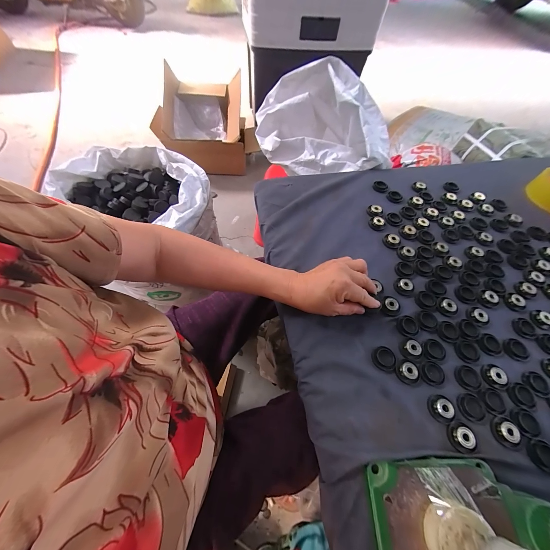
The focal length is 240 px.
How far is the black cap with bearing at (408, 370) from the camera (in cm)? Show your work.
Edge pixels: (408, 360), (408, 384)
Actual size ≈ 3.3 cm
Size in the image = 384 - 360 = 24 px
Distance from the camera = focal length * actual size / size in the image = 240 * 3.3 / 24 = 33.0 cm
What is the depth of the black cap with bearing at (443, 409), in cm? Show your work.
Edge pixels: (441, 395), (441, 422)
Actual size ≈ 3.5 cm
Size in the image = 422 - 395 = 27 px
Distance from the camera = focal length * actual size / size in the image = 240 * 3.5 / 27 = 31.1 cm
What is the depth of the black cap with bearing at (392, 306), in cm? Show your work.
Edge pixels: (390, 296), (390, 316)
Actual size ≈ 3.1 cm
Size in the image = 316 - 296 = 20 px
Distance from the camera = focal length * actual size / size in the image = 240 * 3.1 / 20 = 37.2 cm
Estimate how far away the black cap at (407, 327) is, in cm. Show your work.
Edge pixels: (396, 327), (418, 327)
Actual size ≈ 3.4 cm
Size in the image = 418 - 396 = 22 px
Distance from the camera = focal length * actual size / size in the image = 240 * 3.4 / 22 = 37.1 cm
